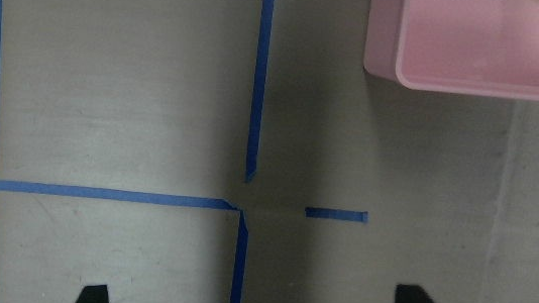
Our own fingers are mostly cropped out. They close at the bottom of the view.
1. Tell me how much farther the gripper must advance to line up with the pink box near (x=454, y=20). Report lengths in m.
Approximately 0.301m.
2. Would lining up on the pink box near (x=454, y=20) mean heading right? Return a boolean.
True
